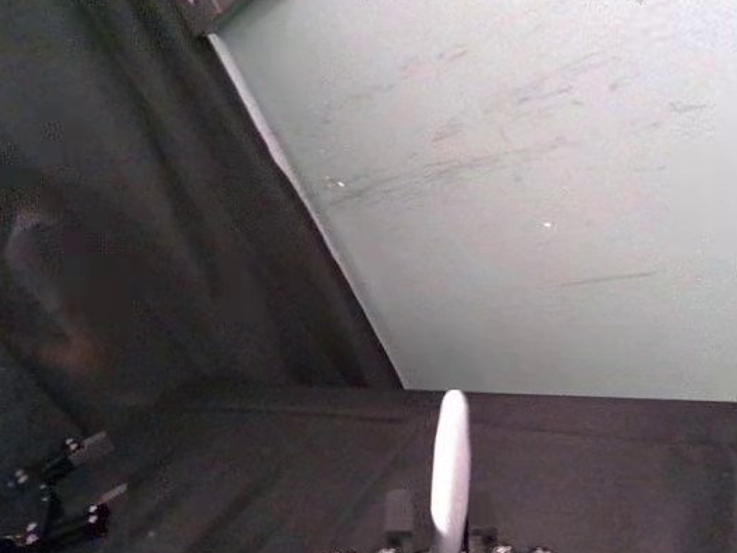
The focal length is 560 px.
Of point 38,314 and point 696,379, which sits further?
point 38,314

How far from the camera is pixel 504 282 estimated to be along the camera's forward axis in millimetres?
818

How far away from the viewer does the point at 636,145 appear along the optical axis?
60.8cm

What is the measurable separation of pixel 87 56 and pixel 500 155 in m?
0.63

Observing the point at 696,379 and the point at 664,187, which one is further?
the point at 696,379

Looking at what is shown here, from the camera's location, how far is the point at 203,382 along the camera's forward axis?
0.93 metres

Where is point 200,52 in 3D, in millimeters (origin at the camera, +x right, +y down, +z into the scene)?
(-266, -355, 908)

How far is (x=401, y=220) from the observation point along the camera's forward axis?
88.2cm

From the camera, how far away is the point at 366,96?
0.80m

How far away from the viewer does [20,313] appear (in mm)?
843

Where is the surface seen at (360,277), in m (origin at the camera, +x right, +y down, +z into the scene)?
(-0.013, 0.003, 1.017)

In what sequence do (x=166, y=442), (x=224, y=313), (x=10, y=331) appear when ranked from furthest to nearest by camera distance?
1. (x=224, y=313)
2. (x=10, y=331)
3. (x=166, y=442)

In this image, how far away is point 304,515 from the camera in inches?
18.43

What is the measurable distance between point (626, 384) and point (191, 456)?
600 millimetres

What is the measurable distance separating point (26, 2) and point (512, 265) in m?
0.79

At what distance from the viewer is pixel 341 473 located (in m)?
0.50

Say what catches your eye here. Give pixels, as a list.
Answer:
- handle (450, 503)

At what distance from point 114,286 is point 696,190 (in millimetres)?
839
